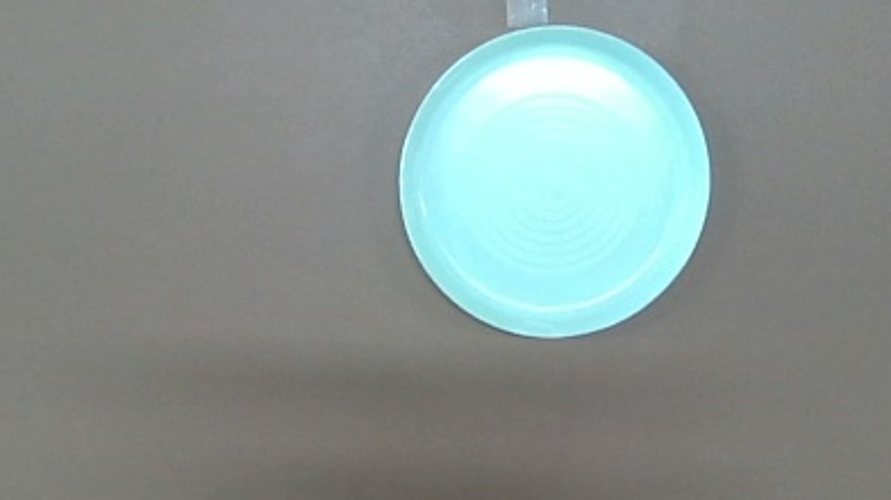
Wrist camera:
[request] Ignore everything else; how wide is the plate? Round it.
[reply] 18 cm.
